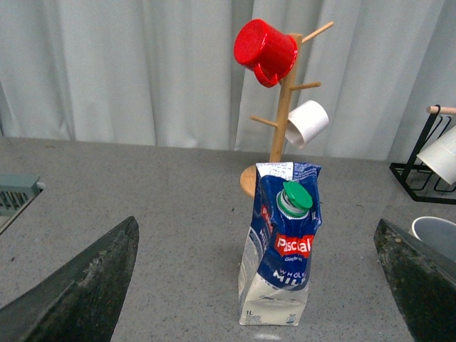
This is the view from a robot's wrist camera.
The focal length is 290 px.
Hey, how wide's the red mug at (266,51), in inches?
Approximately 3.6 in.
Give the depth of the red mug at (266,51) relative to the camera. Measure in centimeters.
I'd estimate 39.3 cm.
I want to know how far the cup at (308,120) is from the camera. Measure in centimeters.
51.2 cm, roughly.
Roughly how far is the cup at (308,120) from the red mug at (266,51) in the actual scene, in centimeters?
Somewhere around 16.7 cm.
